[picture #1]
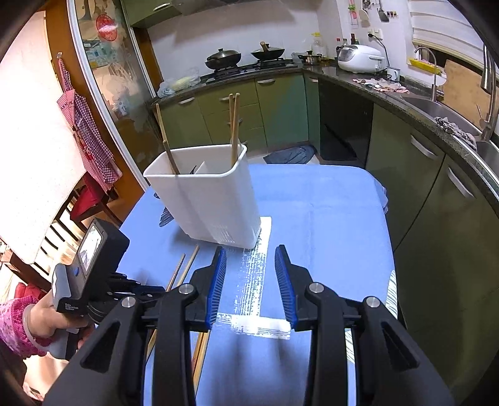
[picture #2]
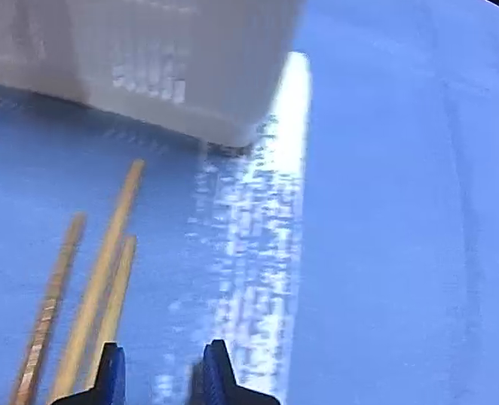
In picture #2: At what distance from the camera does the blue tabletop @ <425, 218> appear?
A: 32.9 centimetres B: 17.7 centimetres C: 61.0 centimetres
B

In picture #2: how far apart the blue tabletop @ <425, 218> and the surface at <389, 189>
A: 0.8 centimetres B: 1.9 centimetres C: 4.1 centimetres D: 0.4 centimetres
B

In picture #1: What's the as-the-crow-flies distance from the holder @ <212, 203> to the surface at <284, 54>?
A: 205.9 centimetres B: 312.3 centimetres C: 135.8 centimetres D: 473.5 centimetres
A

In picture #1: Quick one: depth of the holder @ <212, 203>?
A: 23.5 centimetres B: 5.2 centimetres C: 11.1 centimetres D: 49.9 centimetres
A

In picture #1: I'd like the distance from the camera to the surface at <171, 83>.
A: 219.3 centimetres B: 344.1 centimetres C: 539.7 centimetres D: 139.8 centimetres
D

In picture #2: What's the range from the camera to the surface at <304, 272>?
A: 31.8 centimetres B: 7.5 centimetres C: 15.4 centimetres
C

